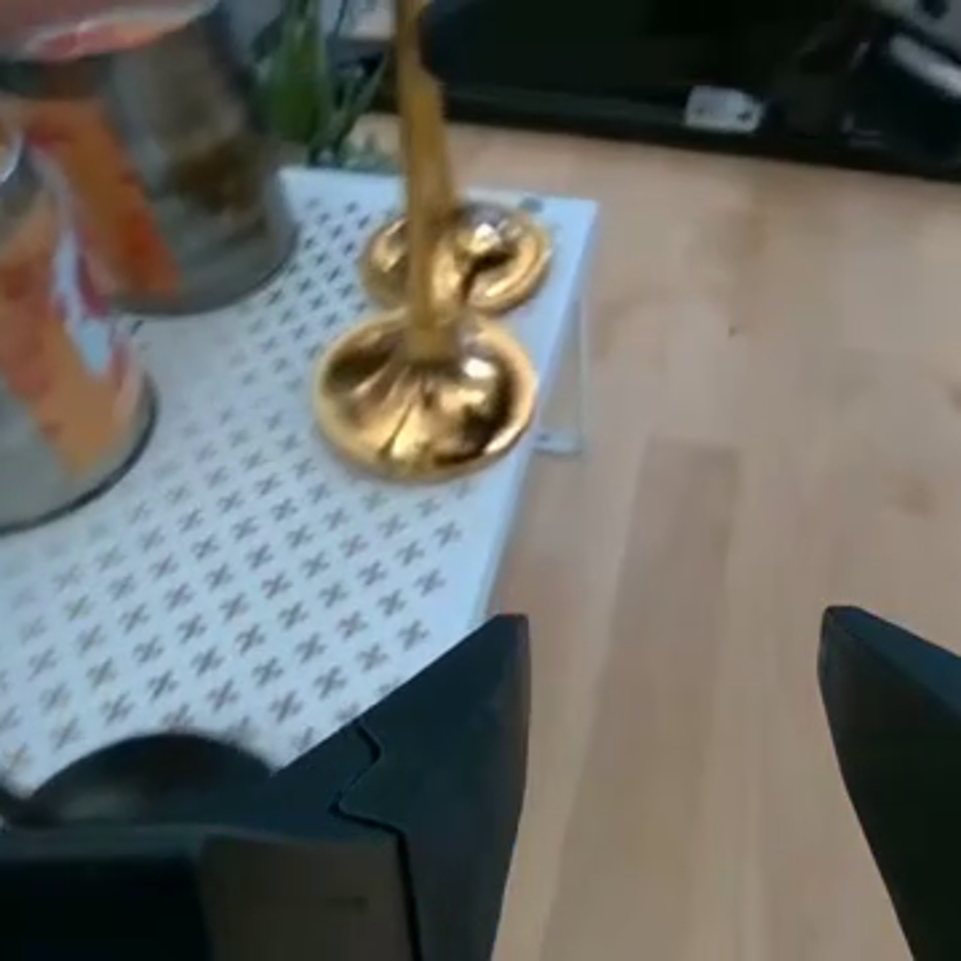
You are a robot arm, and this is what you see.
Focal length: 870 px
The gold stemmed holder located at [425, 377] sideways from the fingers: how far (centimetres)? -> Left by 6 cm.
If we only count the gripper's forward direction, how far is the gold stemmed holder located at [425, 377] from the fingertips (centimetres)? -> Roughly 15 cm.
